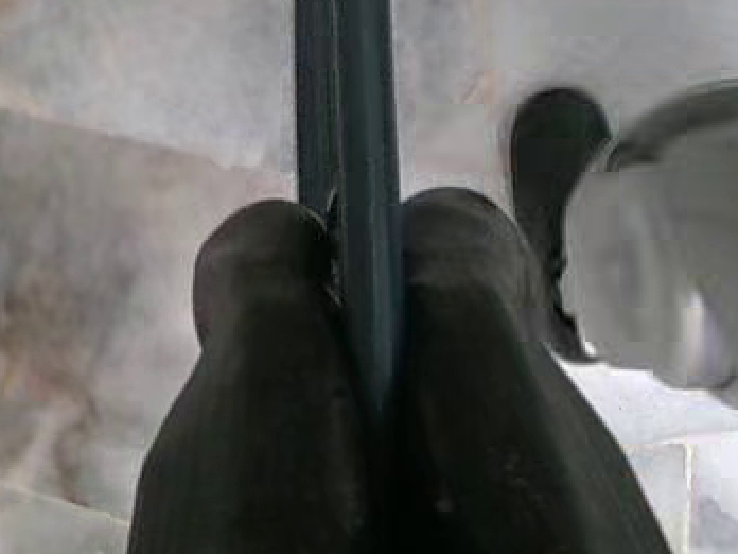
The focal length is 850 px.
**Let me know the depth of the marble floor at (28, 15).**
0.610m

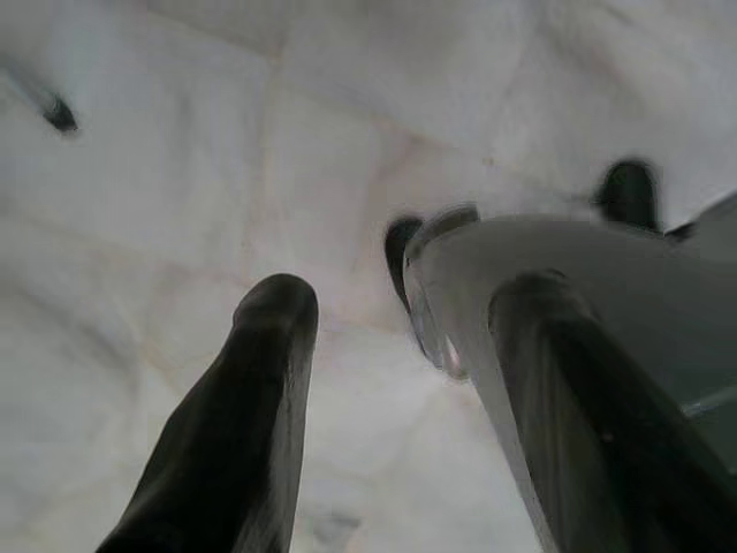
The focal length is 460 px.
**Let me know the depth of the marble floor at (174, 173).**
0.562m

